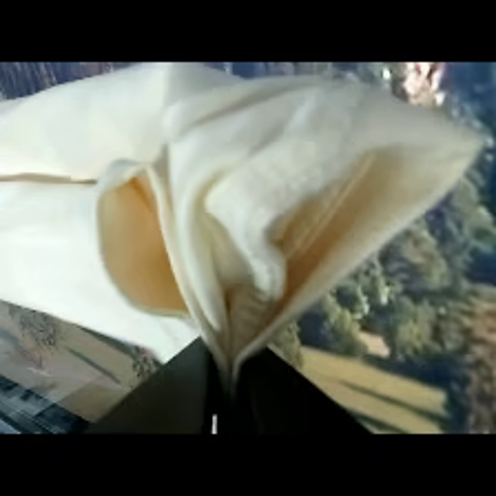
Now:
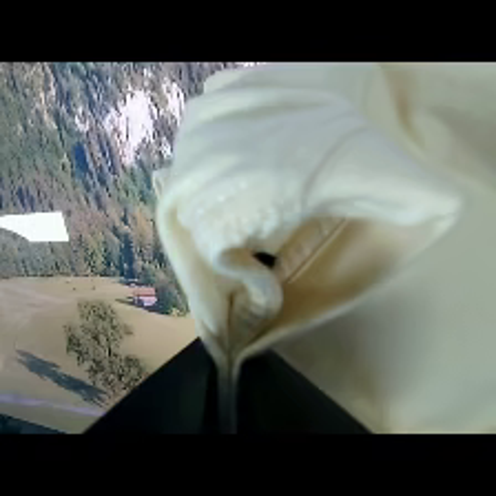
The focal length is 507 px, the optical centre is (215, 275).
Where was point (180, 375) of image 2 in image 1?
on the gripper
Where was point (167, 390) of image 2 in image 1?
on the gripper
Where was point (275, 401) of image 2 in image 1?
on the gripper
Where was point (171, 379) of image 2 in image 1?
on the gripper
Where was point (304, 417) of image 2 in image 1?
on the gripper
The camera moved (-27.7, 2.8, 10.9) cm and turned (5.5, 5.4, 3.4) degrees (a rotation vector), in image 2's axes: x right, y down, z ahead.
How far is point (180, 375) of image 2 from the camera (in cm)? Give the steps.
In image 1: it moves with the camera, so can't triangulate
Estimated depth ≈ 12.5 cm
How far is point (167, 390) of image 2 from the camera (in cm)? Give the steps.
In image 1: it moves with the camera, so can't triangulate
Estimated depth ≈ 11.6 cm
